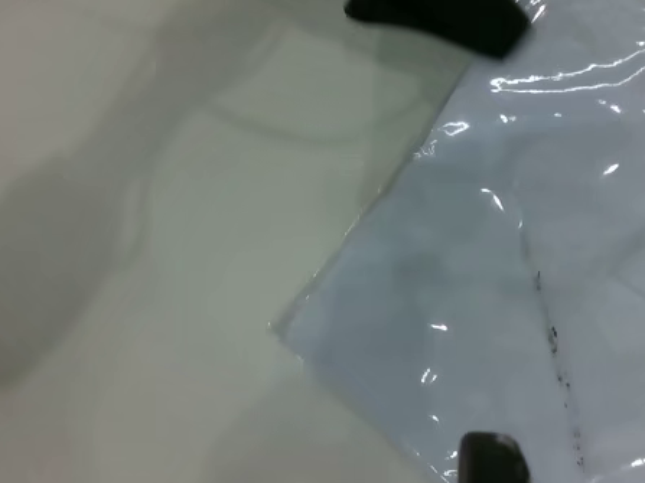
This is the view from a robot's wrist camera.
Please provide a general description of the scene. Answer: A shiny, translucent plastic item, resembling a bag or sheet, lies on a smooth, pale surface. Dark objects, probably parts of the gripper, are visible at the top and bottom edges of the view. Soft shadows fall across the surface on the left.
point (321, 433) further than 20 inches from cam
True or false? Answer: false
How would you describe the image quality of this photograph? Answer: The image is somewhat soft and blurry, with bright glints on the plastic.
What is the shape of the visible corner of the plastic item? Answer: The visible corner is pointed and forms roughly a right angle.
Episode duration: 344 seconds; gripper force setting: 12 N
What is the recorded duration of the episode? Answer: 344 seconds
